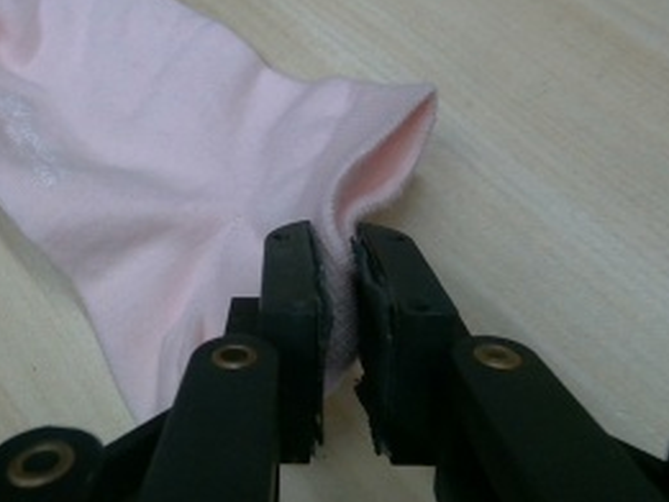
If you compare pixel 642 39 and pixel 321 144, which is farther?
pixel 642 39

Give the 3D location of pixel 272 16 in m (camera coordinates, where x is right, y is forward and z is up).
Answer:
(-0.018, 0.159, 0.068)

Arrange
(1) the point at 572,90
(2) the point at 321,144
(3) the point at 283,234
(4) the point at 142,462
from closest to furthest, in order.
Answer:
(4) the point at 142,462
(3) the point at 283,234
(2) the point at 321,144
(1) the point at 572,90

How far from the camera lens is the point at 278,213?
0.363 ft

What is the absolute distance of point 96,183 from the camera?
0.386ft

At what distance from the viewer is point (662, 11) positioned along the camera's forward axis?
0.150 metres

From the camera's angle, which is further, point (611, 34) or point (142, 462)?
point (611, 34)

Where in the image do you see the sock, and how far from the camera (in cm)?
(129,121), 13.5 cm

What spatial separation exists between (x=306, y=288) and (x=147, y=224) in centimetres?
5.0

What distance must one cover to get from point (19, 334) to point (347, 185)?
3.81 inches

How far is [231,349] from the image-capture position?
2.84 inches

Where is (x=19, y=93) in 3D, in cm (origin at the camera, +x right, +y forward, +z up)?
(-8.4, 13.9, 4.2)

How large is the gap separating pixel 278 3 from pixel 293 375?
0.122 metres

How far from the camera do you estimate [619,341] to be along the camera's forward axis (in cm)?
12.7

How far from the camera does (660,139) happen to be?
14.0cm

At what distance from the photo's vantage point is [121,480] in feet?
0.202

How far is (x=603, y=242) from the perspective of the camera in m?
0.134

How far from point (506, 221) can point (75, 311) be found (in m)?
0.110
